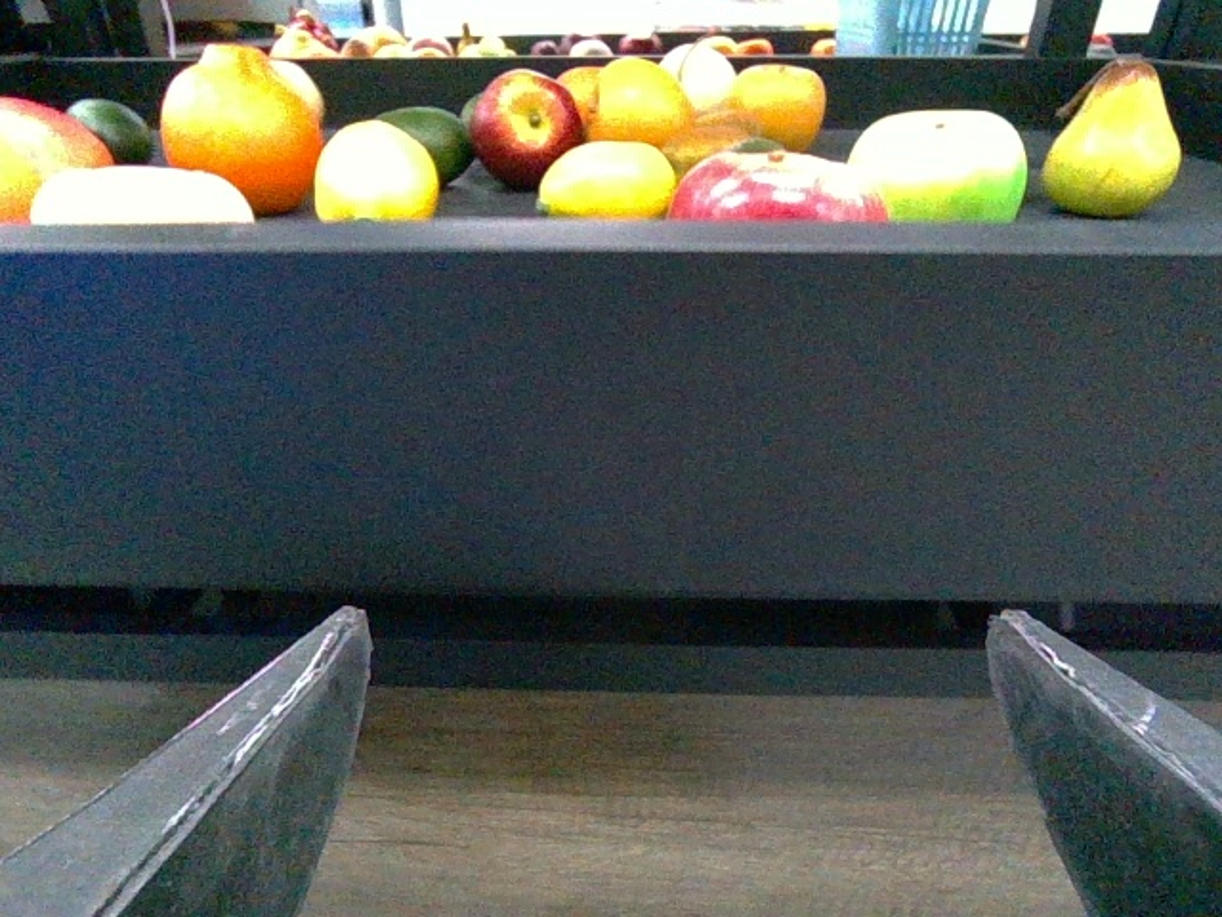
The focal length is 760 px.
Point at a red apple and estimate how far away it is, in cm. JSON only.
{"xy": [524, 125], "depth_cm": 50.7}
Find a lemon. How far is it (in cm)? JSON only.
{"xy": [608, 180], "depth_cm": 40.4}
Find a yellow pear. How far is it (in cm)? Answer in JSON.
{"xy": [1114, 161], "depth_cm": 42.8}
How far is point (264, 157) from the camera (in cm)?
45.4
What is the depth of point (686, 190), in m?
0.317
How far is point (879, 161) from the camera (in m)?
0.380
